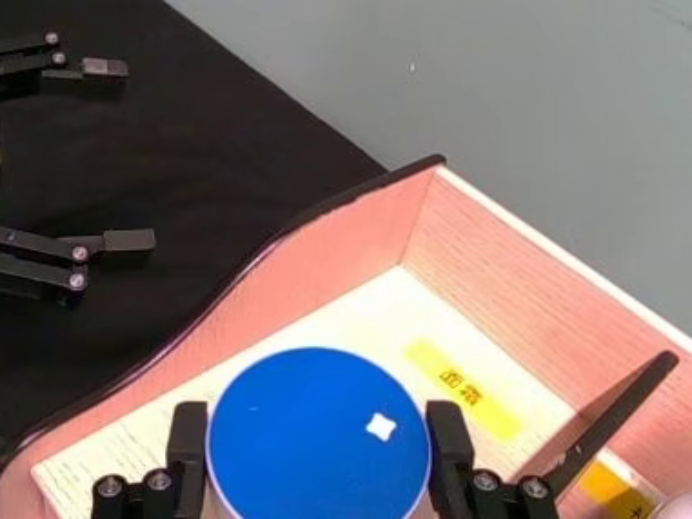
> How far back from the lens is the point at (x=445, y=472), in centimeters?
14.9 centimeters
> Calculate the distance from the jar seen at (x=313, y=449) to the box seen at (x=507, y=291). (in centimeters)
15.1 centimeters
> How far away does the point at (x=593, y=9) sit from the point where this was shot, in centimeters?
38.5 centimeters
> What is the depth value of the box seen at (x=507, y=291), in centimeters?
28.3 centimeters
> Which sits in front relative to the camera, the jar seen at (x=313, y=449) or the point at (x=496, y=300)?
the jar seen at (x=313, y=449)
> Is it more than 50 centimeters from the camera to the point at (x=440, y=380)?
no
